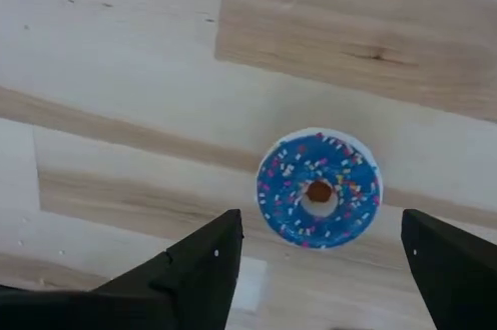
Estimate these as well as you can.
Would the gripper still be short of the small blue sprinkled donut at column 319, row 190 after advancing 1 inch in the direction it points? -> no
